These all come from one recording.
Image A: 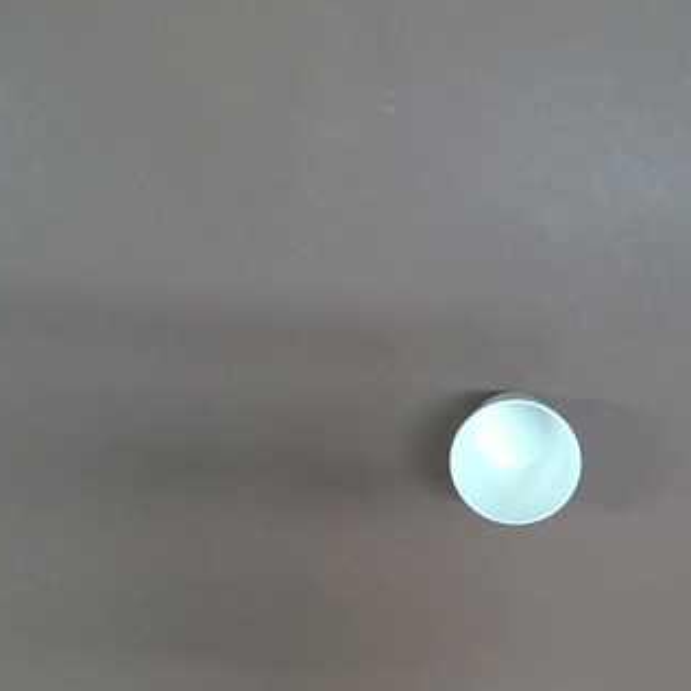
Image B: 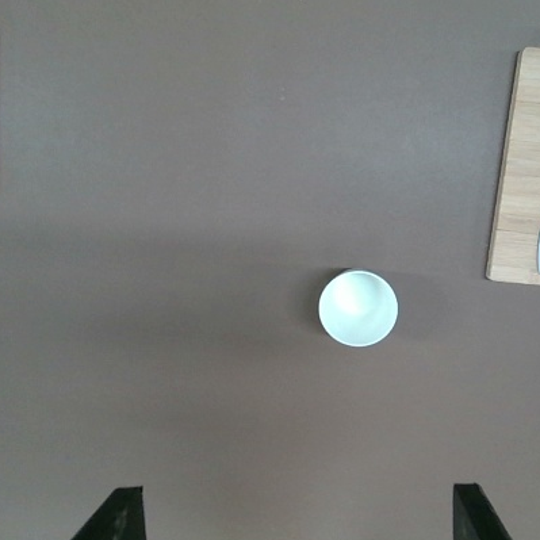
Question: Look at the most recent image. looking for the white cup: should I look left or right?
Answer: Right.

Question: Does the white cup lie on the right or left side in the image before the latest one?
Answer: Right.

